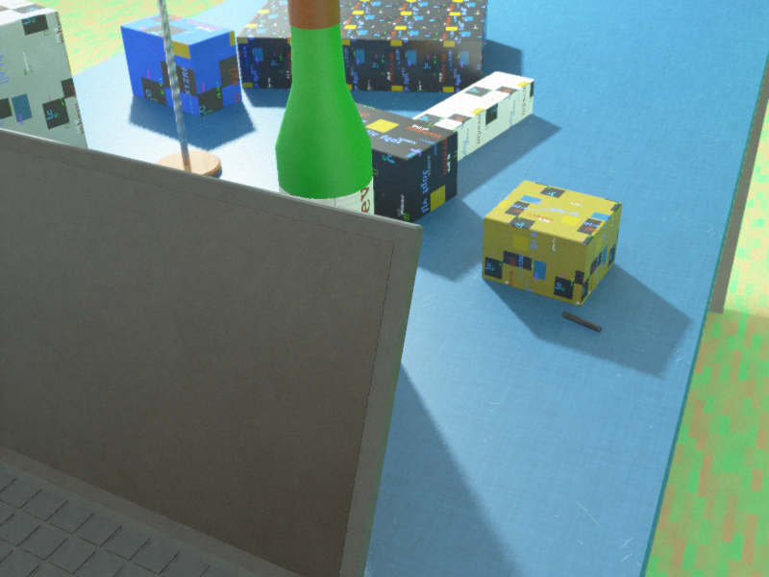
Prompt: Please estimate how far the box @ 194,63 lies from pixel 291,167. Measure in cm. Round it. Don't use digits.
Response: Forty-five centimetres.

Prompt: Tell me the distance between the camera and the box @ 194,63. Measure in cm. Round it. Don't use digits.
Response: Ninety-four centimetres.

Prompt: From where the camera is, is pixel 119,398 the more distant one compared to pixel 291,167?
Response: No.

Prompt: How long would a straight line from pixel 119,398 to pixel 38,291 be, in cm? Round it. Don't use digits.
Response: Seven centimetres.

Prompt: how far away is pixel 412,162 from the camera in this shot
Measure in cm. Round it. Don't use digits.
Response: Seventy-three centimetres.

Prompt: Please report the distance between the lens and pixel 186,476. Measure in cm. Round it. Don't use digits.
Response: Forty-five centimetres.

Prompt: is pixel 38,291 nearer to camera compared to pixel 209,34
Response: Yes.

